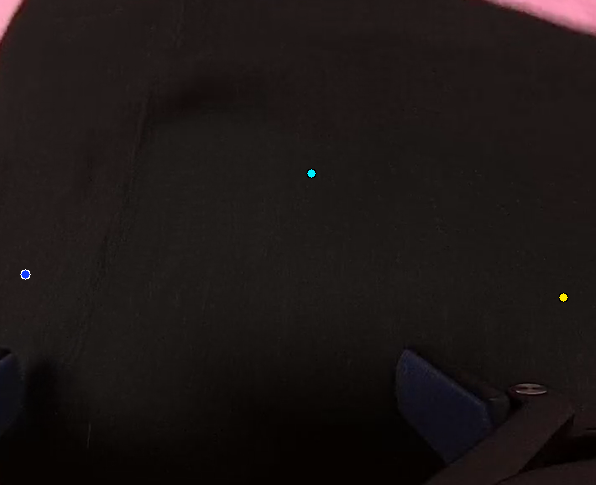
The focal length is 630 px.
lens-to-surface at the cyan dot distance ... 21.1 centimeters.
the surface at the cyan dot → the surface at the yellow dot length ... 10.0 centimeters.
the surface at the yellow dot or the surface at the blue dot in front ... The surface at the blue dot.
